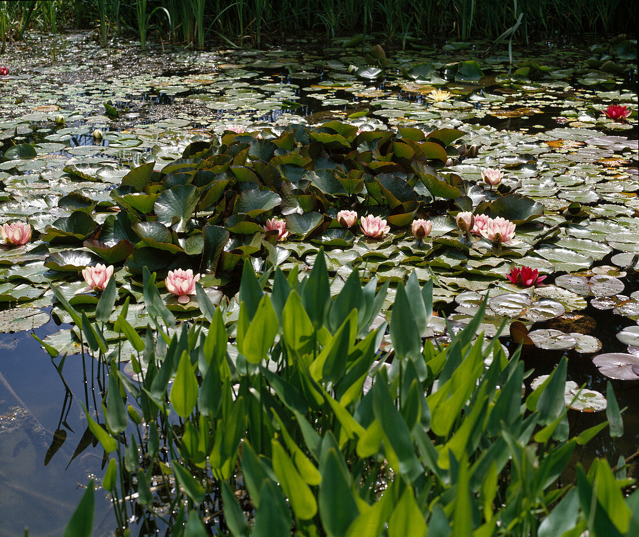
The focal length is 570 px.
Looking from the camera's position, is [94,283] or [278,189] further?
[278,189]

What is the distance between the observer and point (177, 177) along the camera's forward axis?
2268mm

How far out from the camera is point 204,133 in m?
3.46

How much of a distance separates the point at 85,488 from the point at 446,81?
4.50 metres

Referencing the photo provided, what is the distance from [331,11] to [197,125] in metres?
3.27

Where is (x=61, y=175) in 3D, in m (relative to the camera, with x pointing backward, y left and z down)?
(-2.80, 1.26, -0.45)

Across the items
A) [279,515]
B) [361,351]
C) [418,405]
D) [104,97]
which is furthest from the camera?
[104,97]

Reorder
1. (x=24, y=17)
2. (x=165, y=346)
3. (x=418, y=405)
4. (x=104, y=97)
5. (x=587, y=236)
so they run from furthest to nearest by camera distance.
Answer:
(x=24, y=17) > (x=104, y=97) > (x=587, y=236) > (x=165, y=346) > (x=418, y=405)

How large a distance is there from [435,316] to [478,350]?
2.62ft

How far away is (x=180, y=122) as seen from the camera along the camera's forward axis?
368 cm

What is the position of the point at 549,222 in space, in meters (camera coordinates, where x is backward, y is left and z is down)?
(-2.35, -0.94, -0.19)

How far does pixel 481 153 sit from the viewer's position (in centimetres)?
314

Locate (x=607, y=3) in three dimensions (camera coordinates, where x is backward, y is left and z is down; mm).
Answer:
(-6242, -3135, -2882)

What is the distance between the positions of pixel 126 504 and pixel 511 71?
16.8 ft

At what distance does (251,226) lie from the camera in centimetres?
204

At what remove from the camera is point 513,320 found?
1.67 metres

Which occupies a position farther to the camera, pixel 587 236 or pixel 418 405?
pixel 587 236

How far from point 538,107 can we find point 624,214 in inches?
78.1

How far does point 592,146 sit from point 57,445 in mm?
3151

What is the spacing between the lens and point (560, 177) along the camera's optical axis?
2803 millimetres

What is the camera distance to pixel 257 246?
198cm

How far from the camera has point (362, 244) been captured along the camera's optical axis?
215 cm

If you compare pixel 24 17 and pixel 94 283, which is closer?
pixel 94 283
